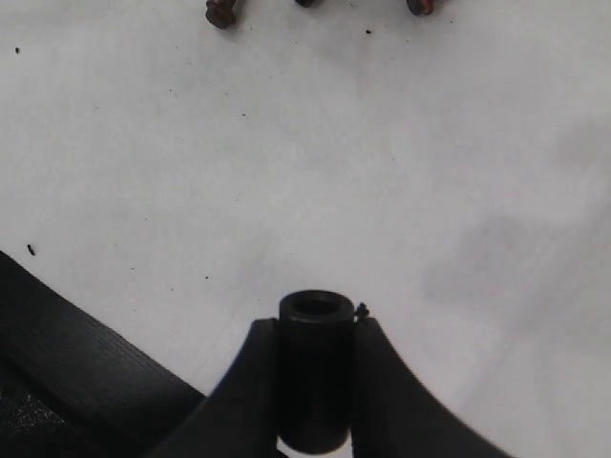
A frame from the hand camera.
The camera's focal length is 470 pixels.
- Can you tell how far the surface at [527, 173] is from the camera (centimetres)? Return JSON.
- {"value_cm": 28.2}
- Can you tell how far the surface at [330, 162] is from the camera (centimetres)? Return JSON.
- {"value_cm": 29.7}
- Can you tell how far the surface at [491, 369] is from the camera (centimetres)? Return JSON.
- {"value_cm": 27.7}
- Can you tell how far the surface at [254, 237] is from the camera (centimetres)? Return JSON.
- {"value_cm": 30.0}
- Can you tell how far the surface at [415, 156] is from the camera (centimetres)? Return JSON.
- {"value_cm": 29.0}
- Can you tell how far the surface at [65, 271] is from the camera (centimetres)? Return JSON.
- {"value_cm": 31.4}
